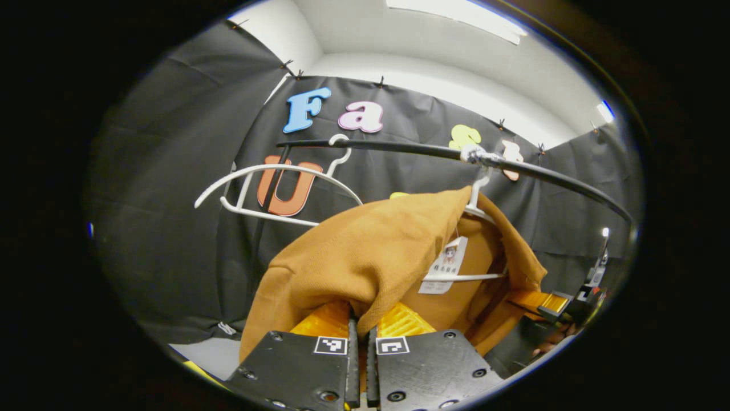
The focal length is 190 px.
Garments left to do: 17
Question: How much distance separates the camera from the brown garment at (365, 257)?
Answer: 106 millimeters

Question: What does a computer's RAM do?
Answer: Holds data temporarily while in use

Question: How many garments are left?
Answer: There are 17 garments left to do.

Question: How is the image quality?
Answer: Fisheye-distorted with dark edges, fairly clear

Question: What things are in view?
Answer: Brown garment, white hangers, black rail, colourful letters, black curtain, gripper

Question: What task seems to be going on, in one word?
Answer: Hanging

